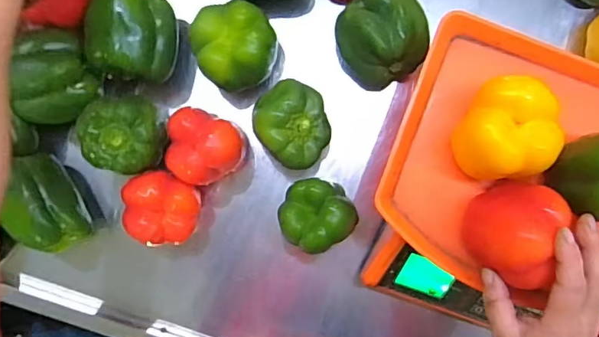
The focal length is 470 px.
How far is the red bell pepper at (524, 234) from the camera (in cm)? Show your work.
Endpoints: (461, 224), (572, 223)
Real size: about 9.0 cm
Size in pixels = sqrt((572 - 461)^2 + (224 - 223)^2) = 111 px
Distance from the camera = focal length * real size / size in pixels = 470 * 9.0 / 111 = 38.1 cm
